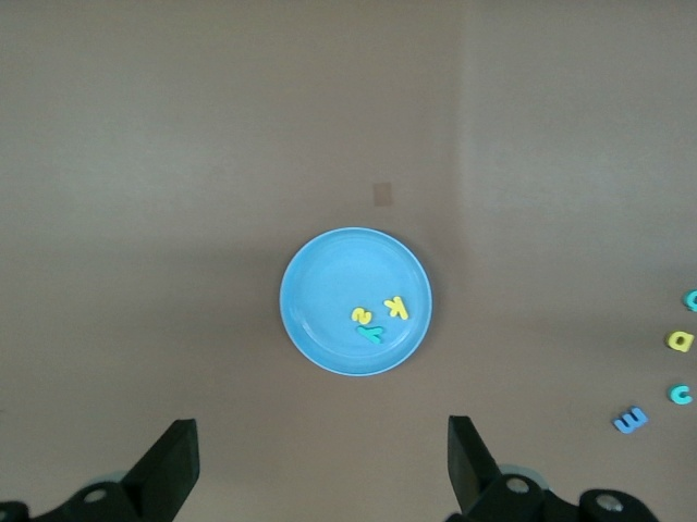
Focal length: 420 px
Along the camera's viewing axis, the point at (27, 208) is 60 centimeters out.
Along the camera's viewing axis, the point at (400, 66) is 52 centimeters out.
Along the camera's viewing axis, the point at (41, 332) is 63 centimeters out.
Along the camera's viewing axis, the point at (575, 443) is 56 centimeters out.
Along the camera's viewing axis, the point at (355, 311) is 56 centimeters out.
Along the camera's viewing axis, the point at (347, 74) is 53 centimeters out.
